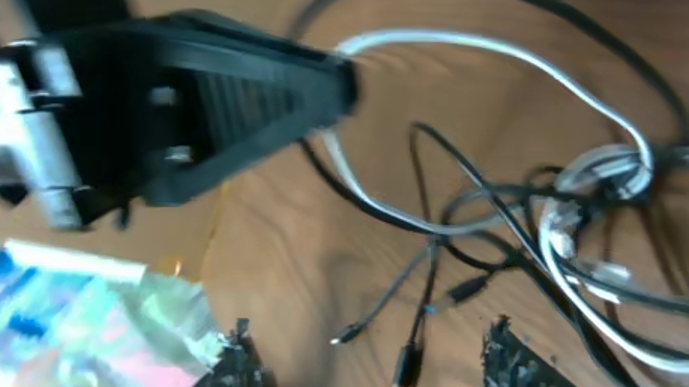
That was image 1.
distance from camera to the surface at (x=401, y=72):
19.2 inches
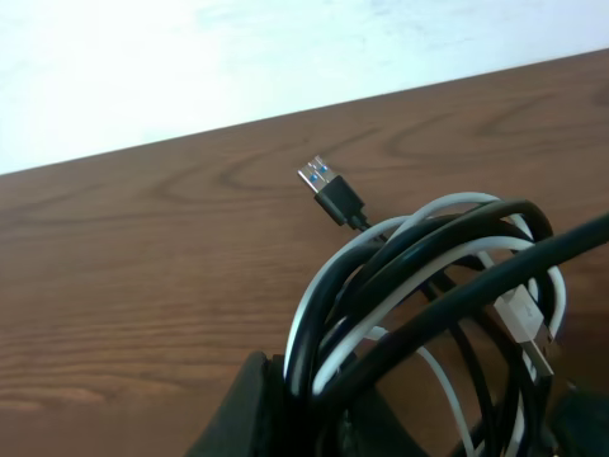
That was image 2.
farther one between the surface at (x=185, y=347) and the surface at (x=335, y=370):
the surface at (x=185, y=347)
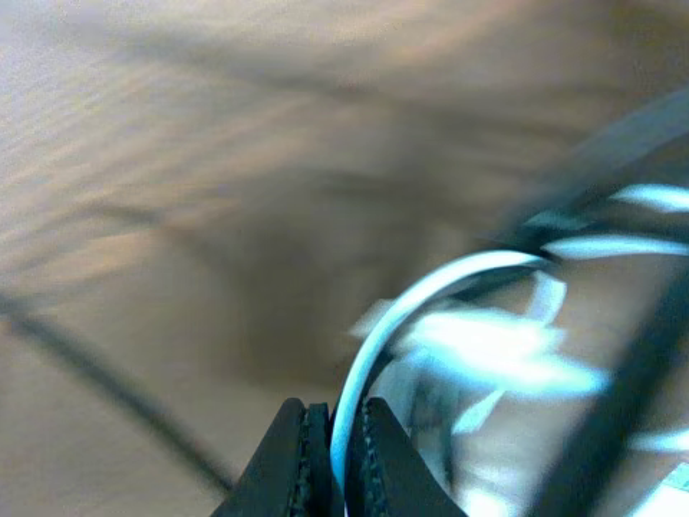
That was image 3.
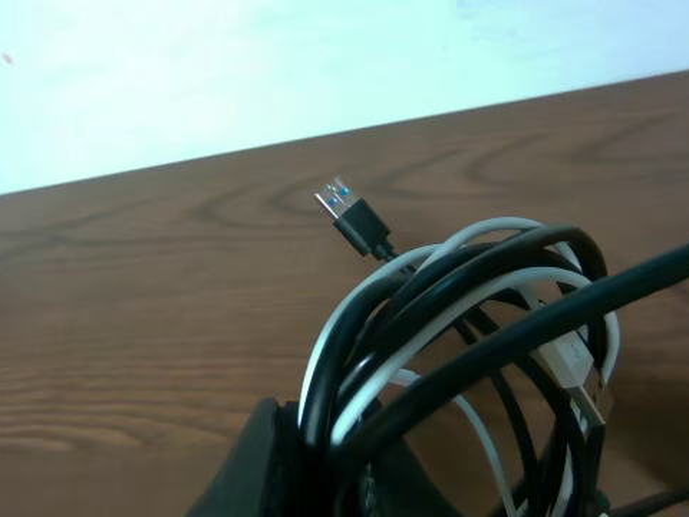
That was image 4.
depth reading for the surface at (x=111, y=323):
17.1 inches
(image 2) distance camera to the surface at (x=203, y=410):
13.2 inches
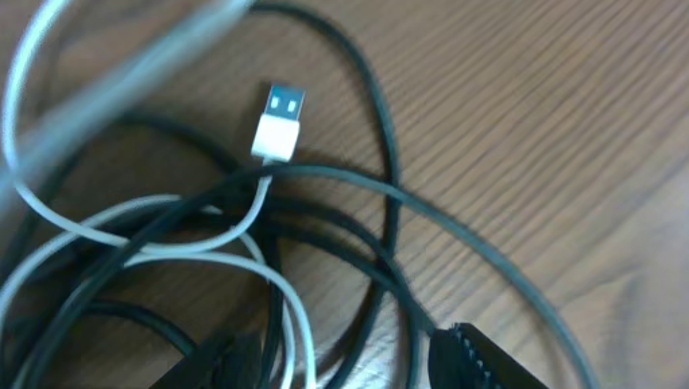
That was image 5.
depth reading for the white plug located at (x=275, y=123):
5.9 inches
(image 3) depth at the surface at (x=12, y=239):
8.4 inches
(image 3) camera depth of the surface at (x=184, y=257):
8.0 inches
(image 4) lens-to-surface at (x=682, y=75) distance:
19.5 inches
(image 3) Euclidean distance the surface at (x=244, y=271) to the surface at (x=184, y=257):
1.1 inches
